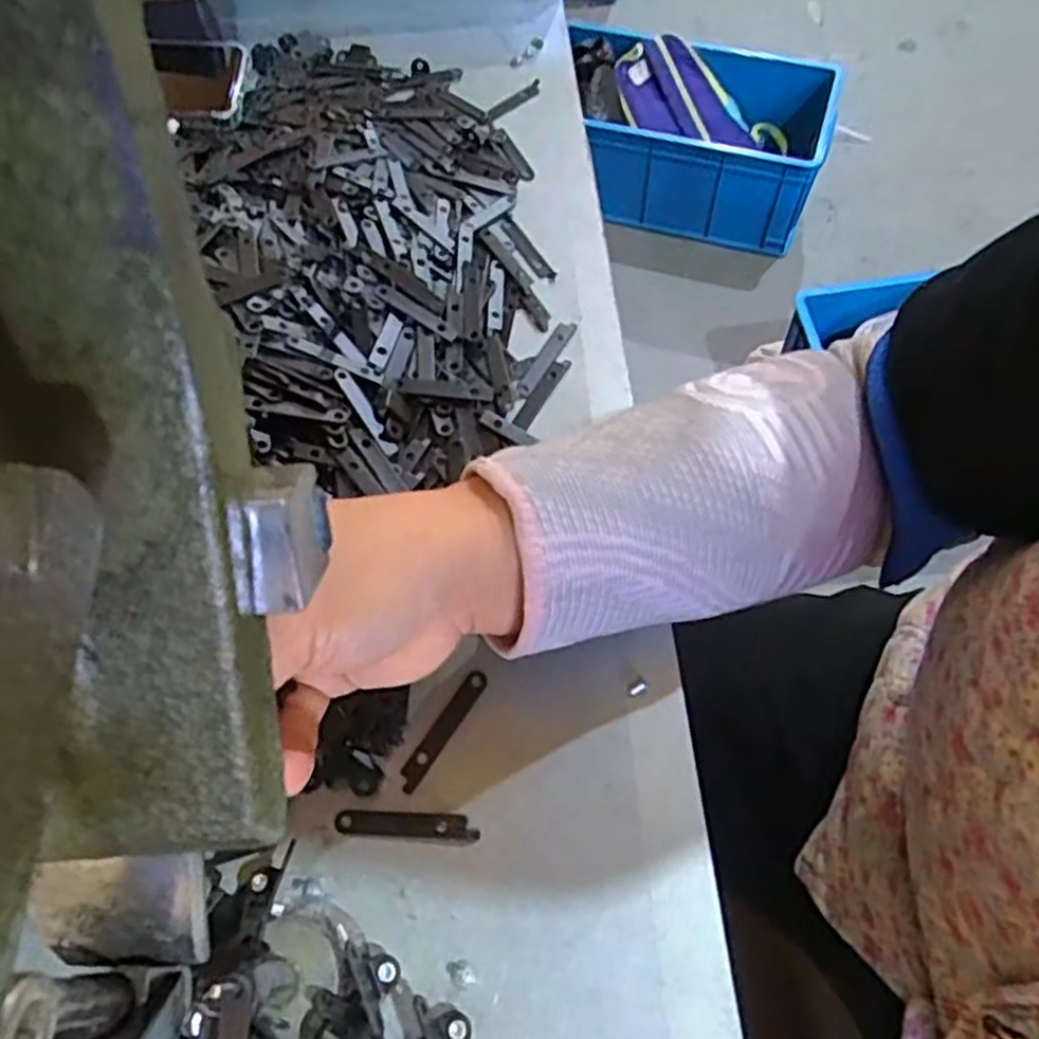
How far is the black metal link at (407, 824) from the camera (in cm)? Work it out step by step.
Opposite edges: (334, 820), (478, 830)
Physical size ≈ 5.5 cm
Apparent size = sqrt((478 - 334)^2 + (830 - 820)^2) = 144 px
Focal length ≈ 790 px
Depth = focal length * physical size / apparent size = 790 * 5.5 / 144 = 30.2 cm
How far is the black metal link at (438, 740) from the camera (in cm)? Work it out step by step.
Opposite edges: (482, 672), (402, 789)
Physical size ≈ 5.7 cm
Apparent size = sqrt((482 - 402)^2 + (789 - 672)^2) = 142 px
Depth = focal length * physical size / apparent size = 790 * 5.7 / 142 = 31.7 cm
